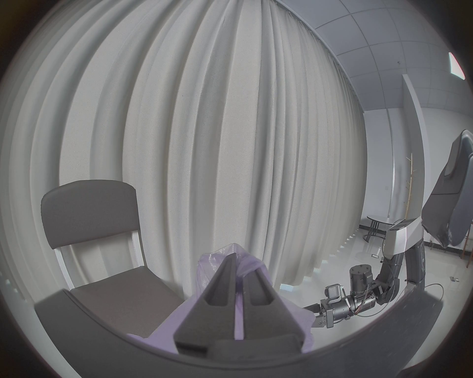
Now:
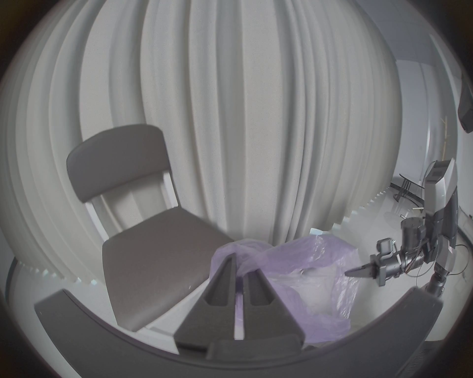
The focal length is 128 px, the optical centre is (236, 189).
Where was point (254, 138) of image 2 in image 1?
[223, 209]
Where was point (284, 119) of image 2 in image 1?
[251, 194]
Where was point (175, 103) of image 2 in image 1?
[150, 171]
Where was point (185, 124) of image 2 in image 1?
[158, 192]
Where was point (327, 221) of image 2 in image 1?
[297, 276]
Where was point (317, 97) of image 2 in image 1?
[284, 171]
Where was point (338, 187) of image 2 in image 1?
[305, 244]
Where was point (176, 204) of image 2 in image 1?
[142, 264]
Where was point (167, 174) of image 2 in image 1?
[136, 233]
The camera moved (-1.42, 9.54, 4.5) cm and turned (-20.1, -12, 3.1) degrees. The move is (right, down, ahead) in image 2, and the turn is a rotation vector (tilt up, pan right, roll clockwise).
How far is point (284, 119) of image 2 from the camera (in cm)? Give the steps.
In image 1: (251, 194)
Lens distortion: too large to triangulate
Depth ≈ 40.9 cm
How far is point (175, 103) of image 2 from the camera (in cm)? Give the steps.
In image 1: (150, 171)
Lens distortion: too large to triangulate
Depth ≈ 33.9 cm
